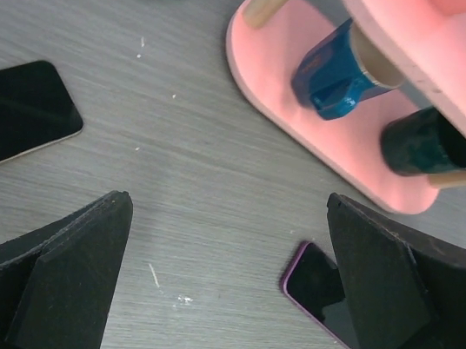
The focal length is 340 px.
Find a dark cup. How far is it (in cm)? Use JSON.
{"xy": [420, 143], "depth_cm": 41.3}
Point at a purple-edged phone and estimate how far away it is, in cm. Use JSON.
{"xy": [311, 284], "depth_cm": 39.8}
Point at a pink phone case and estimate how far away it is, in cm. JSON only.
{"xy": [303, 245], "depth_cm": 40.7}
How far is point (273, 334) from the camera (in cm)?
37.0
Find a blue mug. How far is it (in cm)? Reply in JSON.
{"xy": [344, 71], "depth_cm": 32.7}
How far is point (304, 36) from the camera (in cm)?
44.4
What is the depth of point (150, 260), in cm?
32.7
